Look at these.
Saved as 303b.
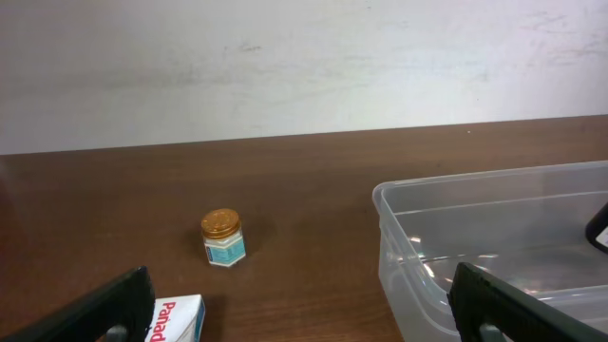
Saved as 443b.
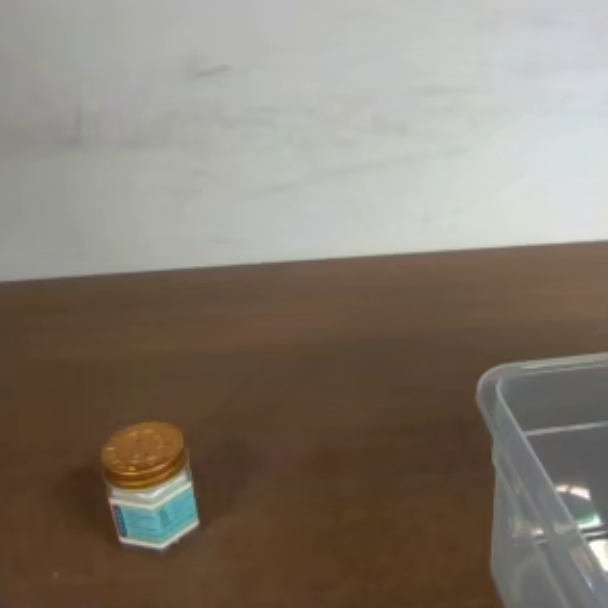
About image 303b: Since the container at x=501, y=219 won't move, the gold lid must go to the right in the image to meet it.
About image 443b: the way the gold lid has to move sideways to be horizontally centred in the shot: right.
